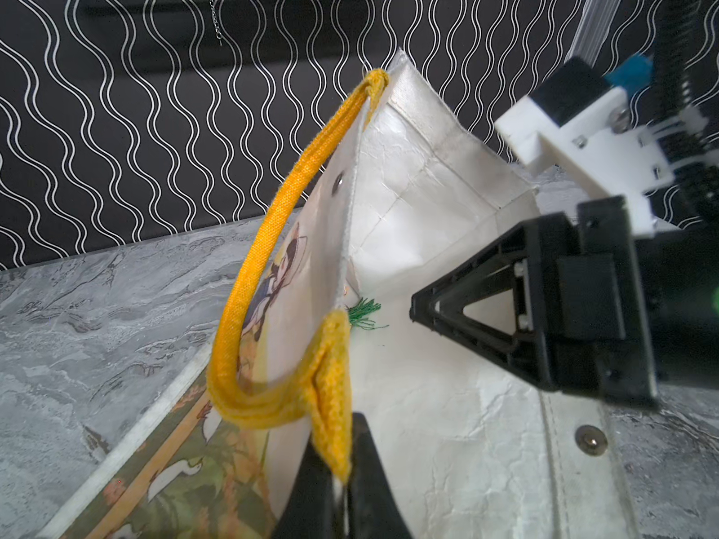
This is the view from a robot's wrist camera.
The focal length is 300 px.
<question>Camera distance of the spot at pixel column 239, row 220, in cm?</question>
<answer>52.4 centimetres</answer>
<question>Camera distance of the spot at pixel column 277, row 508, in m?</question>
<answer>0.190 metres</answer>
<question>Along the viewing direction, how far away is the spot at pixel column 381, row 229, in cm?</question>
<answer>27.2 centimetres</answer>
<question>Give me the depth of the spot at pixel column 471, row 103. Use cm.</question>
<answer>57.7 centimetres</answer>
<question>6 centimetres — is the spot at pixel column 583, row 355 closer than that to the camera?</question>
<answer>nope</answer>
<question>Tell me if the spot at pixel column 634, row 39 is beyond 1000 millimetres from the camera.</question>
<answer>nope</answer>
